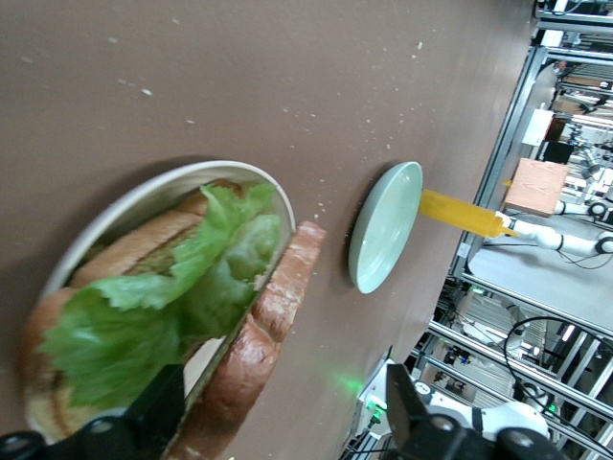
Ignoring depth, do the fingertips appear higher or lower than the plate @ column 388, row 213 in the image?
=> The fingertips are lower in the image.
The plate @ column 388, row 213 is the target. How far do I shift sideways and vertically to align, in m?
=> Move 0.129 m right and 0.058 m up to align with the plate @ column 388, row 213.
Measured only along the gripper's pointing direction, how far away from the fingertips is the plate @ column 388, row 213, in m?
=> 0.408 m from the fingertips.
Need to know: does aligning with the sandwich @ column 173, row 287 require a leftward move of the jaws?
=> Yes.
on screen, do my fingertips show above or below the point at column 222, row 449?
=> In the picture, the fingertips are above the point at column 222, row 449.
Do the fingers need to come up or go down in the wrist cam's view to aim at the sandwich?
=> Head up to aim at the sandwich.
